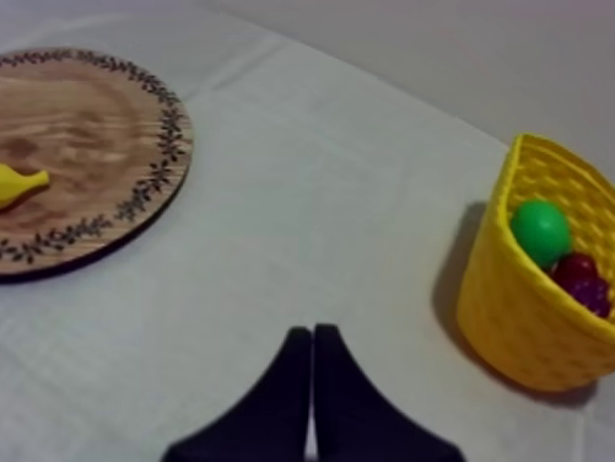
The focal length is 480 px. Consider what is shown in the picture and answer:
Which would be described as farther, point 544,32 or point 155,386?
point 544,32

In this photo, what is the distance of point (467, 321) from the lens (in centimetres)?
33.6

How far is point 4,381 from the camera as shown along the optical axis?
0.741 feet

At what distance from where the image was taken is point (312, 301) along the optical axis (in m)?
0.34

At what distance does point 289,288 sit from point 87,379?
15.3cm

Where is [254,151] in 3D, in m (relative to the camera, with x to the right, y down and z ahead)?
(-0.048, -0.072, 0.429)

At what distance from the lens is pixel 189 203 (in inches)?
14.31

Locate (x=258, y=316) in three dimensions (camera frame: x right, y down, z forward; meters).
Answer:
(-0.033, 0.057, 0.314)

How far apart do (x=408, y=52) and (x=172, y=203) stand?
39.1 cm

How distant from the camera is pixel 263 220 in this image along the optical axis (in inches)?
14.73

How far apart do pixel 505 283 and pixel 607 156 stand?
16.43 inches

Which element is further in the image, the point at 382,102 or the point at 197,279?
the point at 382,102

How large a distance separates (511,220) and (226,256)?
0.27m

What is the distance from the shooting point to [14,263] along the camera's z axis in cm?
26.8

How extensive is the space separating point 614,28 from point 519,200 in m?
0.29

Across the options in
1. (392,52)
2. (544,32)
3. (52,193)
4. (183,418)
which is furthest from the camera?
(392,52)

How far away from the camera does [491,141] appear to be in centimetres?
59.0

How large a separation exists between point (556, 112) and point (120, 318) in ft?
1.86

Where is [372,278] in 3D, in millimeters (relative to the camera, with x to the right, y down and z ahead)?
(50, 37, 368)

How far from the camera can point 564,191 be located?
423mm

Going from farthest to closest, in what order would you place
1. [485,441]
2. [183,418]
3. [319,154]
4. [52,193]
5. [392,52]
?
1. [392,52]
2. [319,154]
3. [52,193]
4. [485,441]
5. [183,418]

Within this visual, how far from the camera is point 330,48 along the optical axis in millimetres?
613

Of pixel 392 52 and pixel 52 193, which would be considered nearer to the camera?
pixel 52 193
